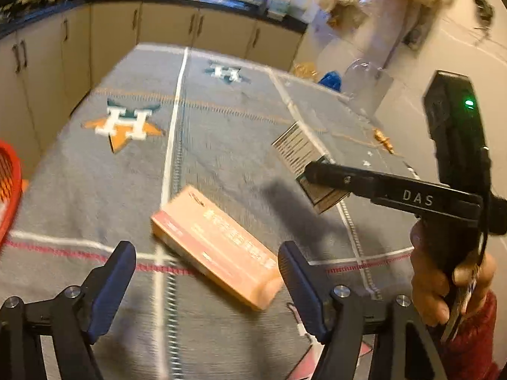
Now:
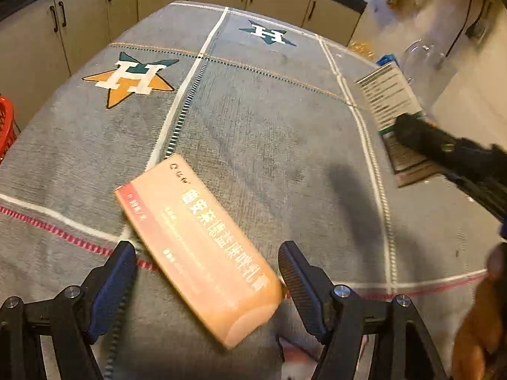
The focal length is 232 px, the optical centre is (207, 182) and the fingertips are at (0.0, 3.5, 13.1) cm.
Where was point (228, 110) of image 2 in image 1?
[211, 147]
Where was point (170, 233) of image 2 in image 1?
[203, 241]
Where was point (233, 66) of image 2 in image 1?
[205, 108]
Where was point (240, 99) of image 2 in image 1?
[217, 136]
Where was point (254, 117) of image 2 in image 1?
[232, 150]
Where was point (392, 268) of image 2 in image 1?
[357, 246]
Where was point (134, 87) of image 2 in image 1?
[130, 132]
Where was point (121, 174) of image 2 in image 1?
[142, 206]
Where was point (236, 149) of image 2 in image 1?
[225, 177]
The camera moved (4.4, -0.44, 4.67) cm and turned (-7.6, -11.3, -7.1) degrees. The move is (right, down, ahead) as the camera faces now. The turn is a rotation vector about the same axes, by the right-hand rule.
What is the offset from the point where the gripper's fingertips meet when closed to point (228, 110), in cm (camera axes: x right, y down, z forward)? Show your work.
In image 1: (211, 147)
Lens distortion: small
Corrected for the turn = (211, 147) rotated by (7.6, 11.3, 7.1) degrees = (265, 117)
Shift in x = 265 − 228 = 37 px
Pixels from centre = 265 − 207 = 58 px
Depth = (focal length × move right − pixels from centre × move ahead) / shift = (232 × 4.4 − 58 × 4.67) / 37 = (1020.8 − 270.86) / 37 = 749.94 / 37 = 20.3 cm
Right of the camera ≈ 1.9 cm
Down from the camera ≈ -6.6 cm
From the fingertips = (right, down, depth) − fingertips = (1.9, -6.6, 20.3) − (0.0, 3.5, 13.1) = (1.9, -10.1, 7.2) cm
Between the fingers? no
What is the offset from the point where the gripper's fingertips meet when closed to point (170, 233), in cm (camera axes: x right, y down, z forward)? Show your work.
In image 1: (203, 241)
Lens distortion: small
Corrected for the turn = (203, 241) rotated by (7.6, 11.3, 7.1) degrees = (243, 212)
Shift in x = 243 − 170 = 73 px
Pixels from centre = 243 − 207 = 36 px
Depth = (focal length × move right − pixels from centre × move ahead) / shift = (232 × 4.4 − 36 × 4.67) / 73 = (1020.8 − 168.12) / 73 = 852.68 / 73 = 11.7 cm
Right of the camera = (x − centre x) × depth / focal length = (170 − 207) × 11.7 / 232 = -1.9 cm
Down from the camera = (y − centre y) × depth / focal length = (233 − 182) × 11.7 / 232 = 2.6 cm
From the fingertips = (right, down, depth) − fingertips = (-1.9, 2.6, 11.7) − (0.0, 3.5, 13.1) = (-1.9, -0.9, -1.4) cm
Between the fingers? maybe
